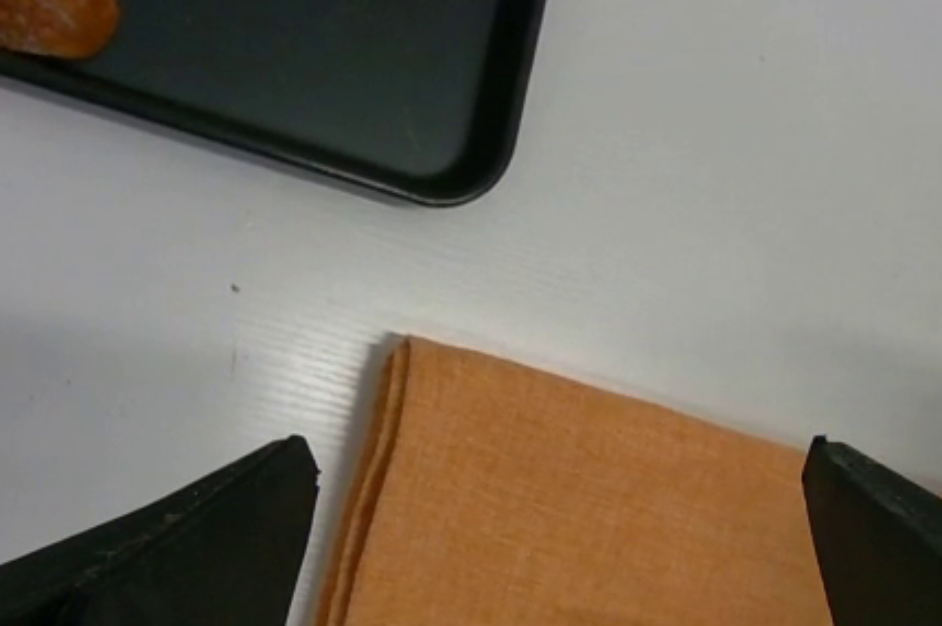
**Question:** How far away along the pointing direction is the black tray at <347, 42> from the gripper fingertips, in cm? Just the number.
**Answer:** 26

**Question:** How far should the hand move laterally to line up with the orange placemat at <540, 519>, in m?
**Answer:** left: 0.02

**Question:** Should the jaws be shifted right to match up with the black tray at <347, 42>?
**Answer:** no

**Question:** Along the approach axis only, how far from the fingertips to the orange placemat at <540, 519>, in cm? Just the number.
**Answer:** 12

